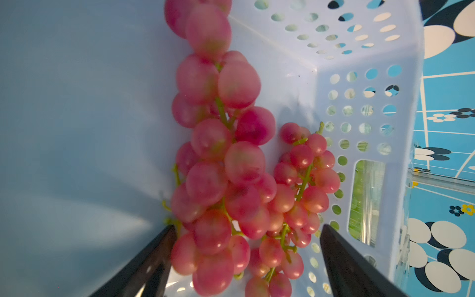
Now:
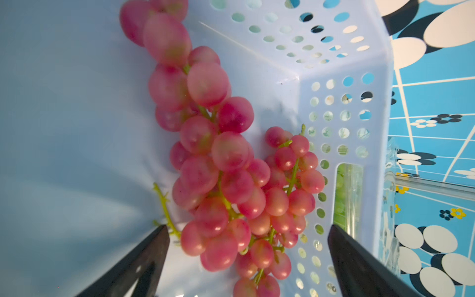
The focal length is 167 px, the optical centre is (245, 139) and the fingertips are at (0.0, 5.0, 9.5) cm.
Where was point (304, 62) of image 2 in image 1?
[325, 53]
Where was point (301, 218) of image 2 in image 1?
[315, 216]
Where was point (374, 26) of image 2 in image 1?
[409, 13]
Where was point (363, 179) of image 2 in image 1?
[384, 177]
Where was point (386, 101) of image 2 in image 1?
[414, 96]
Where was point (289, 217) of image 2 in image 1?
[303, 214]
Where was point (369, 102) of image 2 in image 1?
[394, 96]
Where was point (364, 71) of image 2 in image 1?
[391, 63]
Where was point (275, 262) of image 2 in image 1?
[287, 262]
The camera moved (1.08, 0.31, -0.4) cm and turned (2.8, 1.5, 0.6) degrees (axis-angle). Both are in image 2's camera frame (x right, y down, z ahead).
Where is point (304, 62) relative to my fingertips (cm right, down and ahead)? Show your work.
Same point in image 1: (325, 53)
Lens distortion: small
With the camera's turn undone = (325, 53) rotated by (-2.8, -1.5, -0.6) degrees = (317, 63)
Shift in x = 317 - 304 = 13 px
Pixels from centre = 317 - 245 = 72 px
Depth = (focal length * move right - pixels from centre * move ahead) / shift = (167 * 1.08 - 72 * (-0.4)) / 13 = (180.36 - (-28.8)) / 13 = 209.16 / 13 = 16.1 cm
Right of the camera: about 5.7 cm
Down from the camera: about -6.9 cm
Offset = (right, down, depth) - fingertips = (5.7, -6.9, 16.1) - (0.0, 5.0, 9.5) = (5.7, -11.9, 6.6) cm
Would closing now pinch that exact spot? no
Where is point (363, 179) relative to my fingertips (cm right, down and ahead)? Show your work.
Same point in image 1: (384, 177)
Lens distortion: small
With the camera's turn undone = (384, 177) rotated by (-2.8, -1.5, -0.6) degrees = (379, 183)
Shift in x = 379 - 363 = 16 px
Pixels from centre = 379 - 245 = 134 px
Depth = (focal length * move right - pixels from centre * move ahead) / shift = (167 * 1.08 - 134 * (-0.4)) / 16 = (180.36 - (-53.6)) / 16 = 233.96 / 16 = 14.6 cm
Right of the camera: about 10.3 cm
Down from the camera: about 3.3 cm
Offset = (right, down, depth) - fingertips = (10.3, 3.3, 14.6) - (0.0, 5.0, 9.5) = (10.3, -1.7, 5.1) cm
Would closing now pinch that exact spot? no
